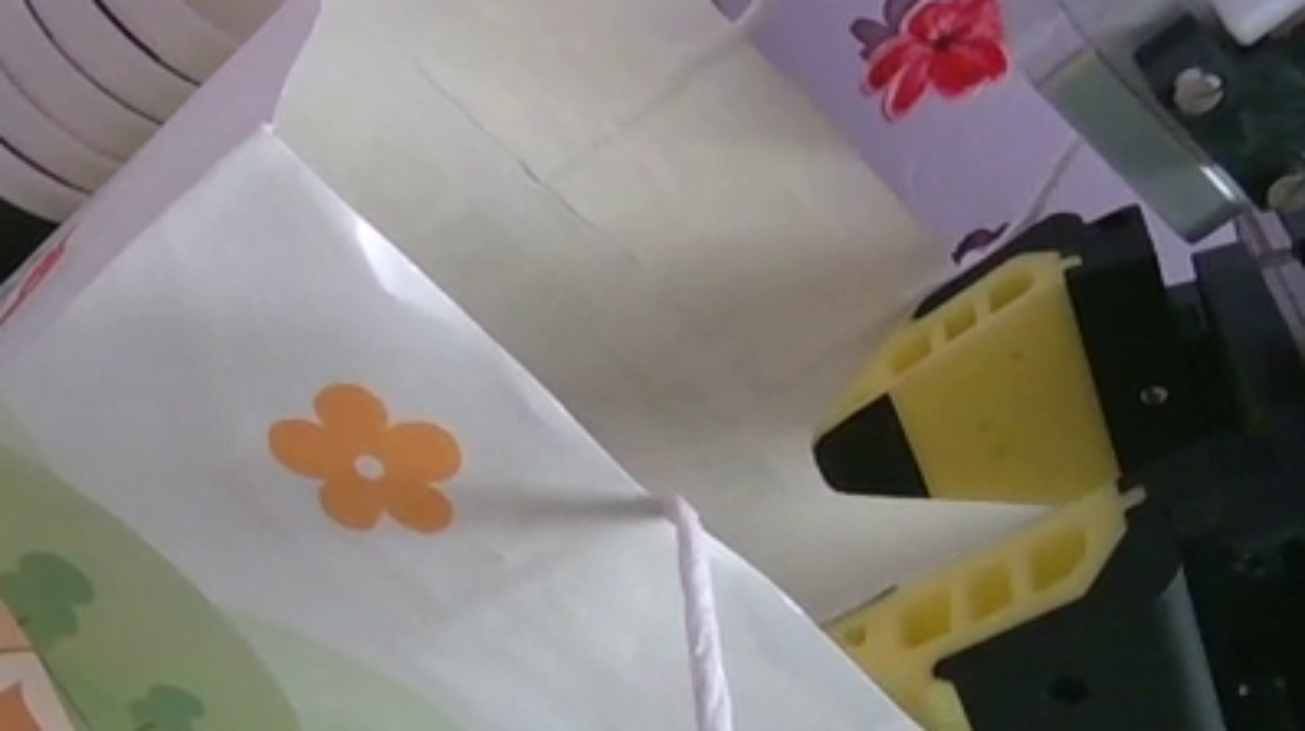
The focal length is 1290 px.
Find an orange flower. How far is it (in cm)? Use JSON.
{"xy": [381, 467], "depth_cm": 16.3}
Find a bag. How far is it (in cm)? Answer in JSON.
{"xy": [263, 506], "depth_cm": 17.4}
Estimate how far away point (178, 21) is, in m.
0.272
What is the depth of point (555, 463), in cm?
15.6
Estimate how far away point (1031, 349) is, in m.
0.245
